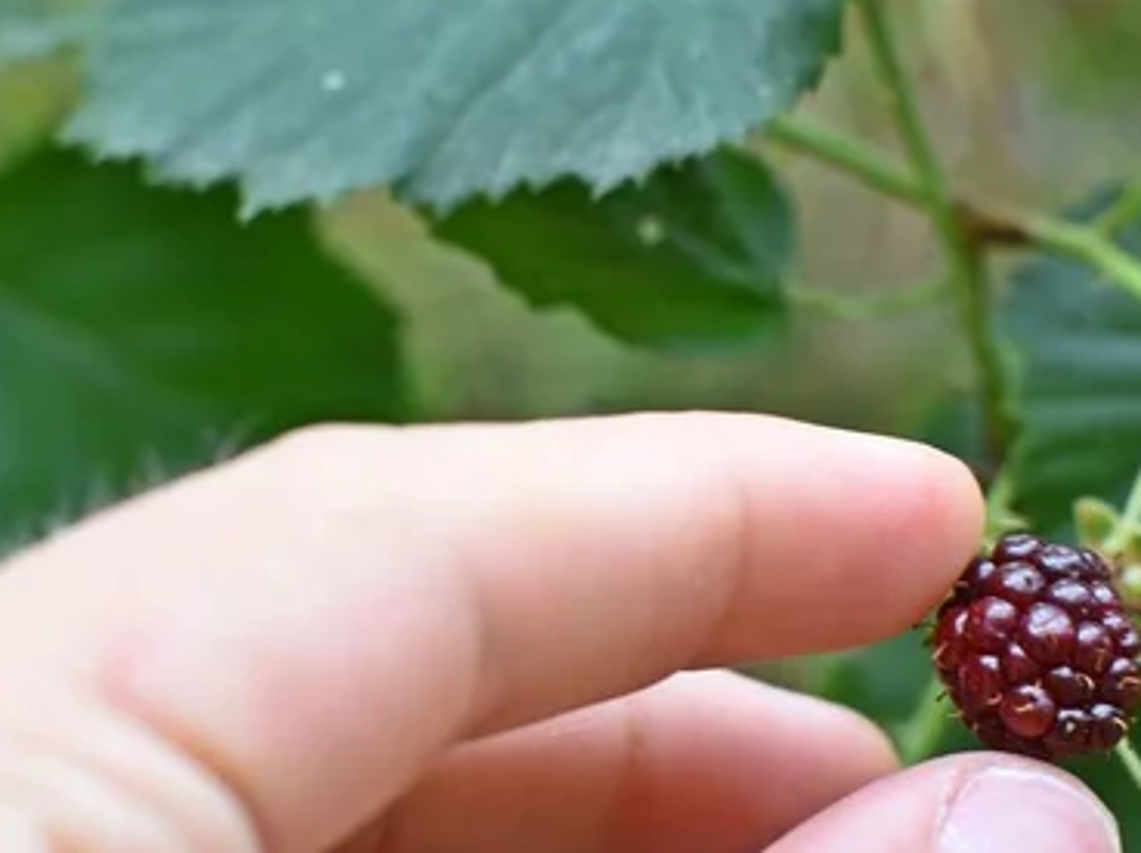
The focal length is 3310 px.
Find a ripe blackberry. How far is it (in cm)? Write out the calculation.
Position in the image: (1040, 650)
Endpoints: (994, 548), (1089, 752)
Span in pixels = √((1089 - 994)² + (752 - 548)²) = 225 px
True span ≈ 1.7 cm
Depth = focal length · true span / span in pixels = 3310 · 1.7 / 225 = 25.0 cm
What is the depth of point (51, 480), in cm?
40.2
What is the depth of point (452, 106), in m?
0.319
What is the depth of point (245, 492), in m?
0.228
